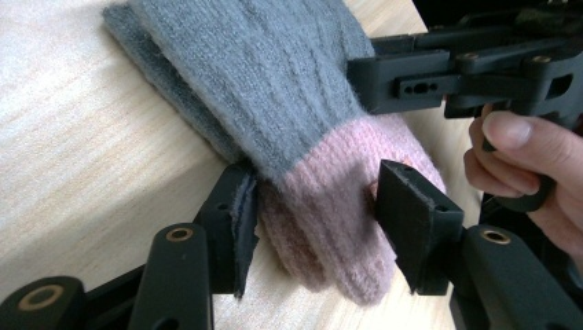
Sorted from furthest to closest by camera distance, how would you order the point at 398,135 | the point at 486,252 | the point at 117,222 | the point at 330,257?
the point at 398,135 > the point at 330,257 > the point at 117,222 > the point at 486,252

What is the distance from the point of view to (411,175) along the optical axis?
0.088m

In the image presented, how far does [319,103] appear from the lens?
0.116 m

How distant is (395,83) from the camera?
12.3cm

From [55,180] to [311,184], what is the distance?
0.073 metres

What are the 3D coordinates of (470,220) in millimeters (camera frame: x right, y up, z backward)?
(143, -44, -237)

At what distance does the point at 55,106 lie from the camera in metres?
0.079

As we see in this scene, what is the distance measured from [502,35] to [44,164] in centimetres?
19.7

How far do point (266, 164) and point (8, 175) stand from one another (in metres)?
0.064

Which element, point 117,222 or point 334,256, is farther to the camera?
point 334,256

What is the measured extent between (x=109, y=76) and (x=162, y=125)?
20mm

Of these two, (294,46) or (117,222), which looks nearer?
(117,222)

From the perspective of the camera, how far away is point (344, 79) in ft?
0.417

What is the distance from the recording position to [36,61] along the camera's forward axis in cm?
7.8

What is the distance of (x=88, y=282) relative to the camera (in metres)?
0.075

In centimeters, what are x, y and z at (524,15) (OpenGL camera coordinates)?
(11.7, 7.5, -14.9)

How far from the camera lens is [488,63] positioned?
4.39 inches

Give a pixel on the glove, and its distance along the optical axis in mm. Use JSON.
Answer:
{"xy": [289, 103], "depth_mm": 109}
